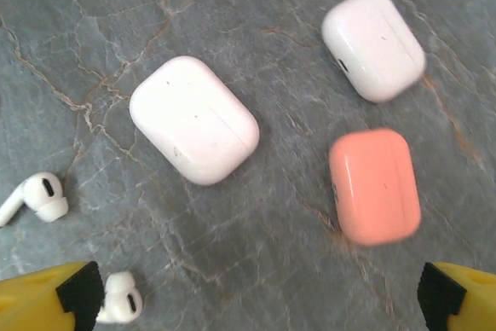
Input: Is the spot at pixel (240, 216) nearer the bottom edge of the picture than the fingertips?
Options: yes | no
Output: no
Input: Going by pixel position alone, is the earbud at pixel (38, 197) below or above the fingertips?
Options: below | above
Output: above
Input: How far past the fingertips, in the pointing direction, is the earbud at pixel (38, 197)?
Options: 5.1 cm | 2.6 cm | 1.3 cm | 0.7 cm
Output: 5.1 cm
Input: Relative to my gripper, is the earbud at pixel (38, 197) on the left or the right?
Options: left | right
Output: left
